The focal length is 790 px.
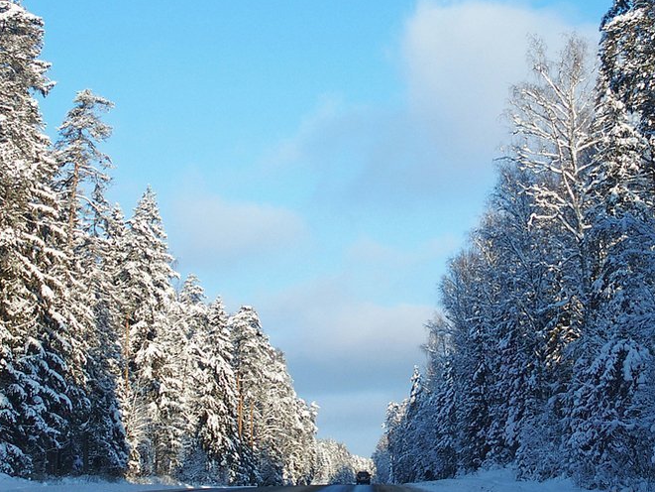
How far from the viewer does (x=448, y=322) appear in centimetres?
5650

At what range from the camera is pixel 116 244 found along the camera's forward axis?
52.8m

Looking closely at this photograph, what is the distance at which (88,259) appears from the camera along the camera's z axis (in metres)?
45.0

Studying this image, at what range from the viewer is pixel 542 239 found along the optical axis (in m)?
31.2

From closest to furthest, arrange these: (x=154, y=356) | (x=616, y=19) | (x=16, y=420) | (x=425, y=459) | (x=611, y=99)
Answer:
(x=616, y=19) → (x=611, y=99) → (x=16, y=420) → (x=154, y=356) → (x=425, y=459)

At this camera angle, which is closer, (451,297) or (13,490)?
(13,490)

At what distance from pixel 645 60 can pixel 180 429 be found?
129 ft

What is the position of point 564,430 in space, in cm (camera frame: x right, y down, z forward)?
(844, 655, 2844)

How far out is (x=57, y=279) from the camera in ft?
111

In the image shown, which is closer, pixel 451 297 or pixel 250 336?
pixel 451 297

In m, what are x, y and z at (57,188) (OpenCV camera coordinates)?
(-14.59, -3.08, 42.29)

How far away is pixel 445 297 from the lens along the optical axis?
5162 cm

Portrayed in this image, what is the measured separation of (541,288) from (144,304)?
26.8 m

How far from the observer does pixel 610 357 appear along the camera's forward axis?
19.9m

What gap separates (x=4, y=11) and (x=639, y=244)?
25827mm

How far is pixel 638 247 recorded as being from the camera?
15438mm

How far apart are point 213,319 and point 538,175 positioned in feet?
134

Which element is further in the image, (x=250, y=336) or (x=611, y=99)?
(x=250, y=336)

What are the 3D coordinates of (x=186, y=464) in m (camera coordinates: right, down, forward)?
(-10.11, 15.68, 56.67)

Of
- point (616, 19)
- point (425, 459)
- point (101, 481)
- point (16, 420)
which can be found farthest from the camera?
point (425, 459)

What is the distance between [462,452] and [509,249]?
79.7 feet

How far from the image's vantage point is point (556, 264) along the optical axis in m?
29.4

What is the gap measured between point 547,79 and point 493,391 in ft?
63.5
